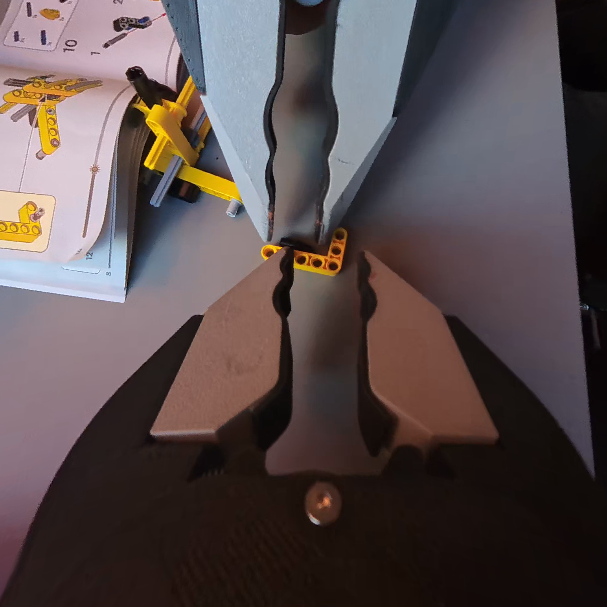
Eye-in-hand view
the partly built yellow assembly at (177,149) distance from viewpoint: 0.15 meters
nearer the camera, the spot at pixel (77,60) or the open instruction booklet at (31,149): The open instruction booklet at (31,149)
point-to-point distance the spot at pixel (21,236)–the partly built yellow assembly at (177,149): 0.07 meters
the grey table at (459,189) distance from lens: 0.16 meters
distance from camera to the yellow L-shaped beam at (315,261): 0.16 meters
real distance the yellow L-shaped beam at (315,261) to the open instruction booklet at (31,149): 0.13 meters
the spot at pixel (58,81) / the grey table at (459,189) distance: 0.20 meters
